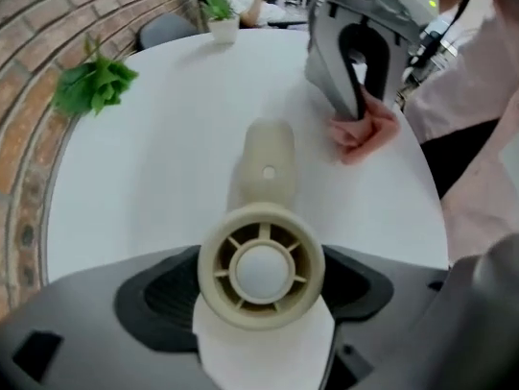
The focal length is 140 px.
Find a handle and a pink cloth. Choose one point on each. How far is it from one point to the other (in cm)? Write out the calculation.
Handle: at (268, 171), depth ≈ 10.2 cm
Pink cloth: at (359, 138), depth ≈ 9.9 cm
Offset in the image plane ≈ 7.7 cm
Depth offset = 10.2 − 9.9 = 0.3 cm
Straight-line distance = √(offset in the image plane² + depth offset²) = √(7.7² + 0.3²) = 7.7 cm
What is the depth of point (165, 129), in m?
0.144
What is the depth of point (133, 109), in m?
0.156
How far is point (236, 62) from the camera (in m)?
0.187
